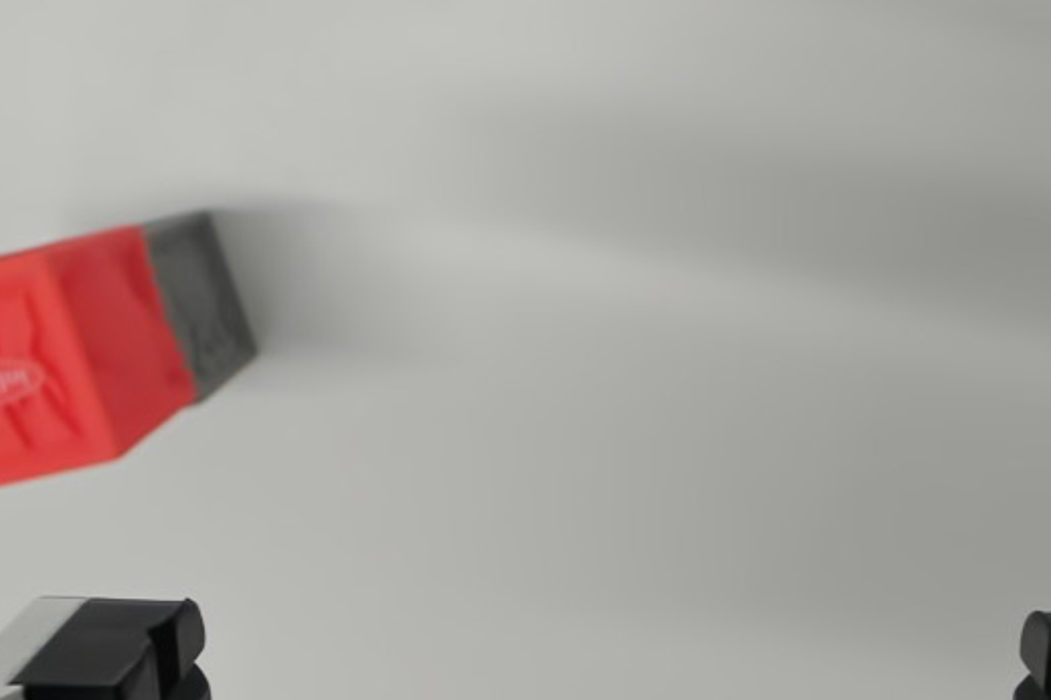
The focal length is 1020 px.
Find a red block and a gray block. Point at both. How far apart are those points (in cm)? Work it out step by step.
Red block: pixel (71, 371), depth ≈ 25.3 cm
Gray block: pixel (205, 288), depth ≈ 33.5 cm
Gap across the image ≈ 2.6 cm
Depth gap = 33.5 - 25.3 = 8.2 cm
Distance = √(gap across the image² + depth gap²) = √(2.6² + 8.2²) = 8.6 cm
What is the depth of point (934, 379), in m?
0.37
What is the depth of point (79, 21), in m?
0.33
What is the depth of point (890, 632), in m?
0.40
